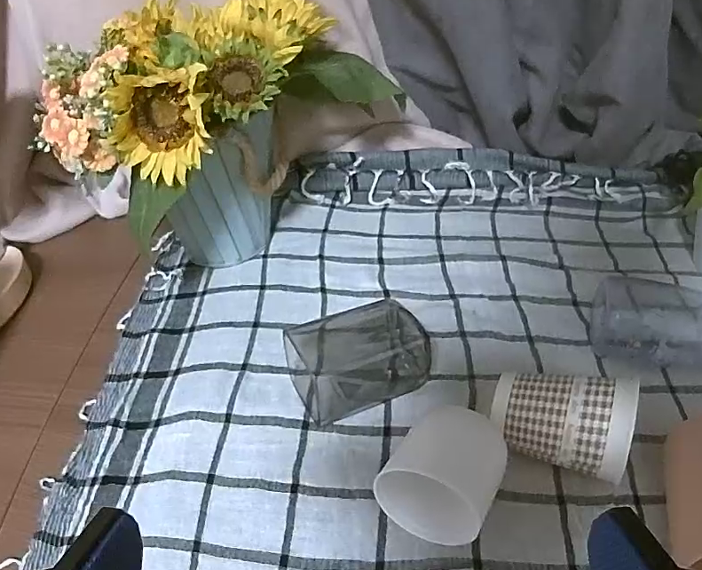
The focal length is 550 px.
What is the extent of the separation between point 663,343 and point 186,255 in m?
0.478

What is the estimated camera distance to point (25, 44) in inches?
22.57

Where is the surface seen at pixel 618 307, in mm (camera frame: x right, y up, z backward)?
(208, -13, -390)

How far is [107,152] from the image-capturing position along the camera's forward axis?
38.2 cm

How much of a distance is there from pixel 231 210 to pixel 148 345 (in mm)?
149

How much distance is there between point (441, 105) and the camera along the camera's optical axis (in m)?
0.647

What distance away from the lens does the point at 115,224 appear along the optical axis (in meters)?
0.674

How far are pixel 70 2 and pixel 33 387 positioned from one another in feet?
1.312

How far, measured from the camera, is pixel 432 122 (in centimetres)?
65.8

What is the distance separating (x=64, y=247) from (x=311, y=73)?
39.2cm

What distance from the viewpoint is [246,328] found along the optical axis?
475 millimetres

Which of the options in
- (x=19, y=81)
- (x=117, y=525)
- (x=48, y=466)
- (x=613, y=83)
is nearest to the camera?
(x=117, y=525)

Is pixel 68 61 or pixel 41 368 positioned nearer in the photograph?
pixel 68 61

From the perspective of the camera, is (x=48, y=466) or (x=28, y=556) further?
(x=48, y=466)

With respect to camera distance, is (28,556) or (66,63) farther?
(66,63)

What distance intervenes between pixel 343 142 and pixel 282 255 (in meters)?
0.171

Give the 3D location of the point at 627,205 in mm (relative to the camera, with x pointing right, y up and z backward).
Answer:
(329, 104, -591)

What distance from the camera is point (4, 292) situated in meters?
0.521

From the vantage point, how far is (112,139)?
1.227 ft

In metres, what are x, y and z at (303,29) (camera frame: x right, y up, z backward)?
(-0.043, 0.232, -0.454)

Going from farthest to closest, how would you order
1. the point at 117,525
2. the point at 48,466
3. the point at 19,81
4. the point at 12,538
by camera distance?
1. the point at 19,81
2. the point at 48,466
3. the point at 12,538
4. the point at 117,525

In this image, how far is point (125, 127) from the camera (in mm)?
379

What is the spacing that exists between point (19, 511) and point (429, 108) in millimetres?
612
